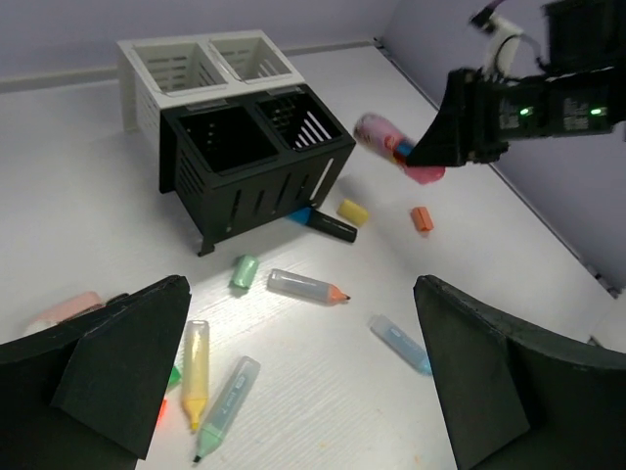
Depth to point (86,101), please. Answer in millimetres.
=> 507 mm
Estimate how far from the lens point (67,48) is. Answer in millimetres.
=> 518 mm
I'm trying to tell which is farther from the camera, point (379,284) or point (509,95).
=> Point (379,284)
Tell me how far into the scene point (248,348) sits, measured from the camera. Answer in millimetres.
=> 410 mm
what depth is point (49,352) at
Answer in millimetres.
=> 75 mm
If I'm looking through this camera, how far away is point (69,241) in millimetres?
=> 404 mm
